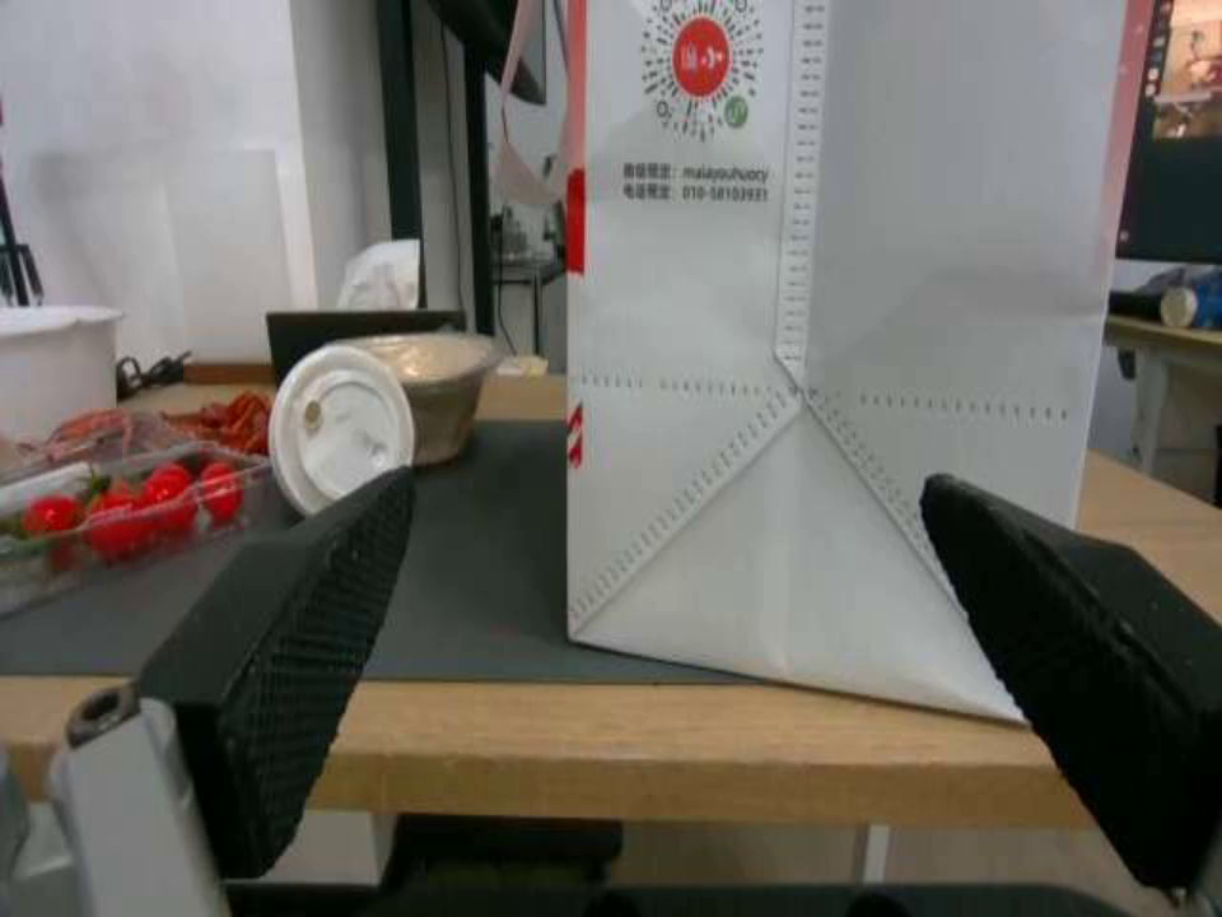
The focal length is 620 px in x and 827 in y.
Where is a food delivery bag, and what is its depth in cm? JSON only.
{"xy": [815, 382], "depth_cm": 22.5}
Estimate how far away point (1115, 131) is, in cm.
18.8
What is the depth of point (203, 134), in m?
0.81
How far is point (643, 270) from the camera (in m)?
0.24
